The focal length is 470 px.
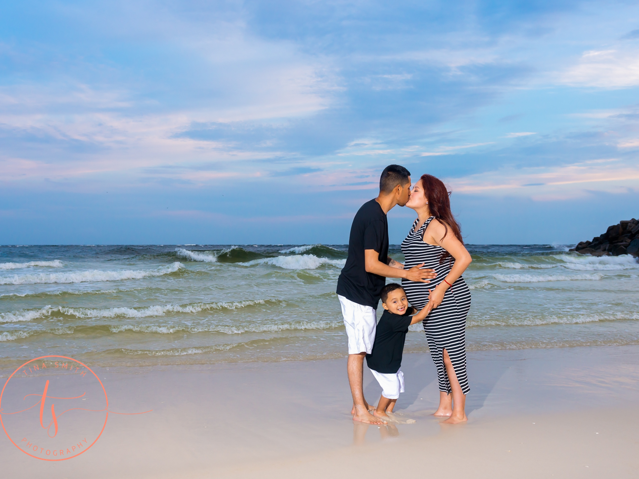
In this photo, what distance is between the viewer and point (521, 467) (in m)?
2.95

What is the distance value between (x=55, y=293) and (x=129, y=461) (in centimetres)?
939

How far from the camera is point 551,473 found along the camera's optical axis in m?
2.86

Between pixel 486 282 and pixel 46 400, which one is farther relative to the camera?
pixel 486 282

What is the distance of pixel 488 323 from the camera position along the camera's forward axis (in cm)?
834

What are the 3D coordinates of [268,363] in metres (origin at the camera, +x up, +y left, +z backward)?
(-1.53, 0.63, -5.81)

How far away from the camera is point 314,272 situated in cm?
1617

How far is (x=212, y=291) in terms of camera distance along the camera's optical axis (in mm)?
12231

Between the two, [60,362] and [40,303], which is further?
[40,303]

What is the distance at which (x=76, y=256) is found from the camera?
2480 centimetres

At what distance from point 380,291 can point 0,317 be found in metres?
7.53

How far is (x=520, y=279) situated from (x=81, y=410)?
14.5 m

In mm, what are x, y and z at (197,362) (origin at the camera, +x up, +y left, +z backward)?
(-1517, 1504, -5802)

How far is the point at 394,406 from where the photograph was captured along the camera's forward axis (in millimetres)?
4022

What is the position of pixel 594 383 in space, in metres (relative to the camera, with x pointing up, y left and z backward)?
(-1.49, -2.84, -4.87)

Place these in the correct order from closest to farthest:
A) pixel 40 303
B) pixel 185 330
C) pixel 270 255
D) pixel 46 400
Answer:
pixel 46 400 → pixel 185 330 → pixel 40 303 → pixel 270 255

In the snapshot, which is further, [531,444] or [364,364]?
[364,364]

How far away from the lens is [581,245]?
3444 cm

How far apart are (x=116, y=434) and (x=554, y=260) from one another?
2536 centimetres

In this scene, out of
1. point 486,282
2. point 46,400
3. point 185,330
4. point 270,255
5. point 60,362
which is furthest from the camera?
point 270,255

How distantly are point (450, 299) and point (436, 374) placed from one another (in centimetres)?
212

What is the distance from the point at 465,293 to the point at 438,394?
152 centimetres

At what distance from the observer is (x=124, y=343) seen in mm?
6902
